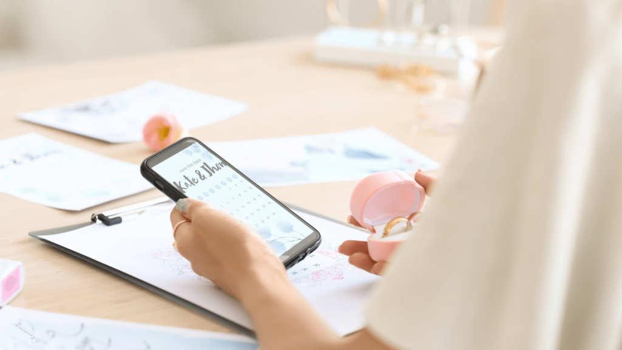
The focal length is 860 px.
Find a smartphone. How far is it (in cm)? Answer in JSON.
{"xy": [230, 195], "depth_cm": 67.7}
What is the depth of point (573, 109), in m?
0.45
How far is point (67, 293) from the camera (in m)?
0.62
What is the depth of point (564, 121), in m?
0.45
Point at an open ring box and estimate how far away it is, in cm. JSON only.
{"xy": [387, 209], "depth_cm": 66.0}
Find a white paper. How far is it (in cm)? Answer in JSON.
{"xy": [180, 280], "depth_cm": 63.9}
